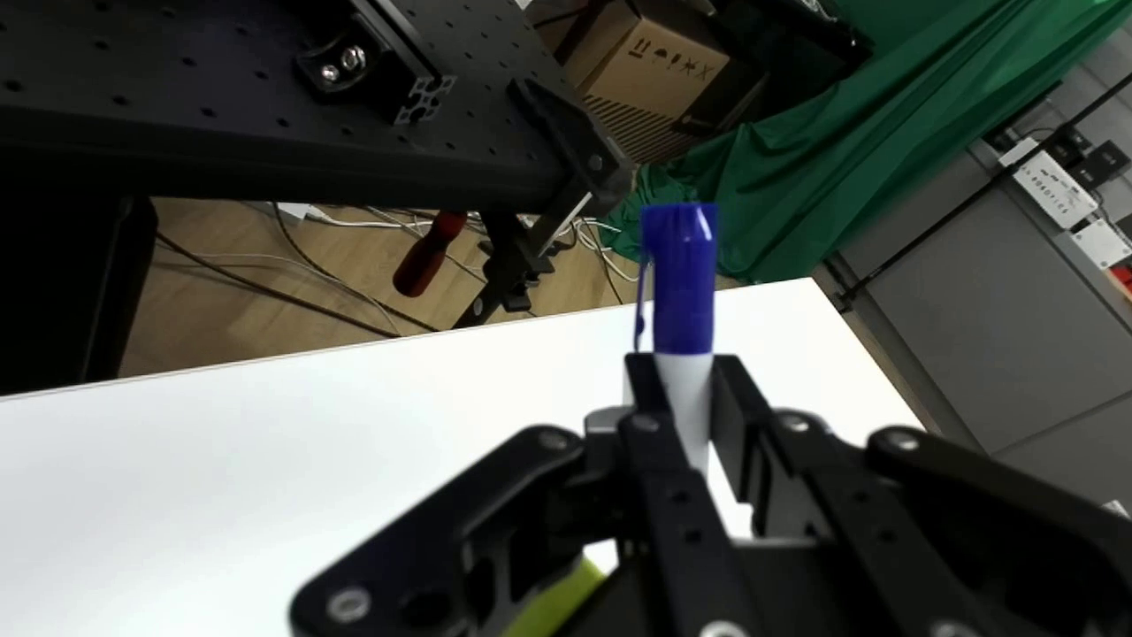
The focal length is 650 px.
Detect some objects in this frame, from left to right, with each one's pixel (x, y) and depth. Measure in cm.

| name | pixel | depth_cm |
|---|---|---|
| red screwdriver handle | [418, 267] | 52.3 |
| cardboard box | [654, 72] | 203.2 |
| green cloth | [789, 188] | 225.6 |
| white box | [1057, 194] | 229.6 |
| white box | [1105, 246] | 226.9 |

